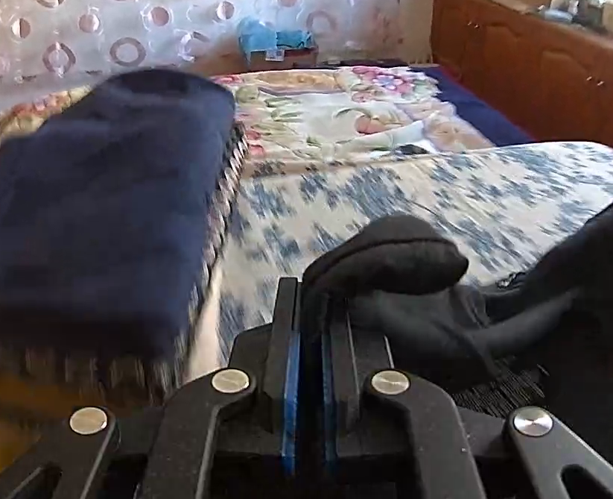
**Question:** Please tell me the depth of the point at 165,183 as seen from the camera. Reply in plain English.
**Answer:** About 0.241 m from the camera.

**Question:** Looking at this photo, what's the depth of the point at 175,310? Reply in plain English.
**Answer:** Maybe 0.188 m.

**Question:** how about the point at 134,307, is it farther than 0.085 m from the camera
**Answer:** yes

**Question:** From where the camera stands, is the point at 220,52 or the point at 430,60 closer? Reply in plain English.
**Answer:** Going with the point at 220,52.

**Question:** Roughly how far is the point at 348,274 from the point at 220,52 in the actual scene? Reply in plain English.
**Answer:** I get 1.974 m.

